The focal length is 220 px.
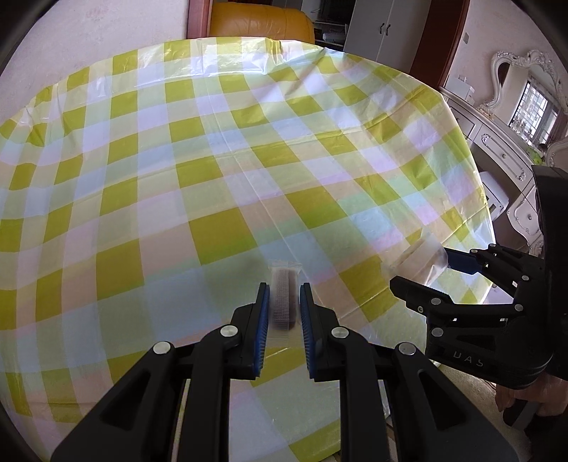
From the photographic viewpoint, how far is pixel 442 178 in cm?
30.9

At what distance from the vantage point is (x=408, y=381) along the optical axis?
0.153 ft

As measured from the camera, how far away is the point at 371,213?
26.3 centimetres

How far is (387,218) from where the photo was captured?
262 millimetres

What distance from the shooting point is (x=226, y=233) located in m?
0.212

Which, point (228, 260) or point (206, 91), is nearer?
point (228, 260)

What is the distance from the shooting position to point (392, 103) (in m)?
0.340

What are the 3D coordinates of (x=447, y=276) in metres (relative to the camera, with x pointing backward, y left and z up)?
(-0.221, -0.209, -0.052)

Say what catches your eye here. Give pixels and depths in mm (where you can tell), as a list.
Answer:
- white dresser [497, 141]
- thin brown wafer snack [283, 302]: 122 mm
- checked tablecloth [213, 141]: 302 mm
- blurred pale packet [424, 256]: 156 mm
- yellow leather chair [258, 20]

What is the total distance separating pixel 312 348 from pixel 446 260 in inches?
6.43

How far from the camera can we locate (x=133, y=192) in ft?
0.740

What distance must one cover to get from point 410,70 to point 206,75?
61.09 inches

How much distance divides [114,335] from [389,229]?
31.5cm

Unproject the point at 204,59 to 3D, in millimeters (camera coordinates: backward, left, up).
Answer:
(-321, 167, 366)

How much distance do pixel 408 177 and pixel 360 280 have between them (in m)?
0.236

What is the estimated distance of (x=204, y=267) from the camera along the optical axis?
0.186 metres

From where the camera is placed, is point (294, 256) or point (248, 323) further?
point (294, 256)

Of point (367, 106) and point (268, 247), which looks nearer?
point (268, 247)
